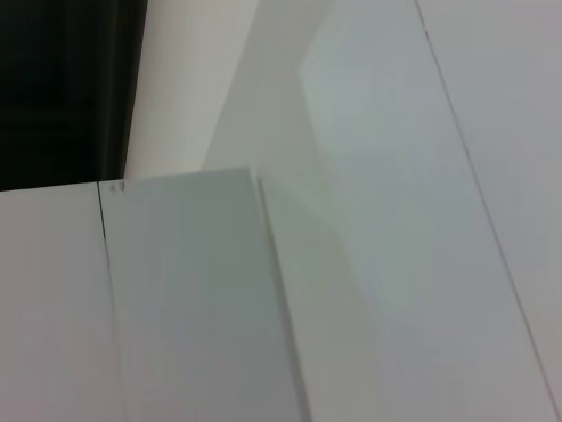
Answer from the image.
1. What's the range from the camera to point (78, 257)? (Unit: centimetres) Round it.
154 cm
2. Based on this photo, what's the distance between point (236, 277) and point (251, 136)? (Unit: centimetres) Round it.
34 cm
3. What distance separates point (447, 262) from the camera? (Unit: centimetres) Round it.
87 cm
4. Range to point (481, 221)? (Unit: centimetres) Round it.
80 cm
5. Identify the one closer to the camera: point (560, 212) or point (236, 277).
point (560, 212)
